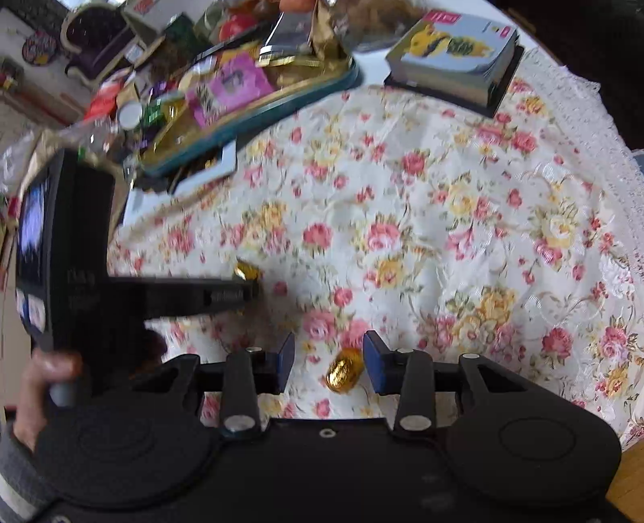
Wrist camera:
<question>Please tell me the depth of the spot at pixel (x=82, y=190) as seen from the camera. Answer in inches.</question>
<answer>3.7in</answer>
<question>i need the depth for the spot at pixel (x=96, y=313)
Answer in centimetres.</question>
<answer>9.7cm</answer>
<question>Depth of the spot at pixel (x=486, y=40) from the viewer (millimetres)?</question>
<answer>215mm</answer>
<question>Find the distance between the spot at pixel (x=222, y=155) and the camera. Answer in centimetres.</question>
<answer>33.3cm</answer>
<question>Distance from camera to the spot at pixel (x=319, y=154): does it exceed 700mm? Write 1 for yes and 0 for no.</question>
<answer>0</answer>
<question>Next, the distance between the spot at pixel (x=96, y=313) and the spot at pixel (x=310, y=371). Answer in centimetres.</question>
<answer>17.0cm</answer>
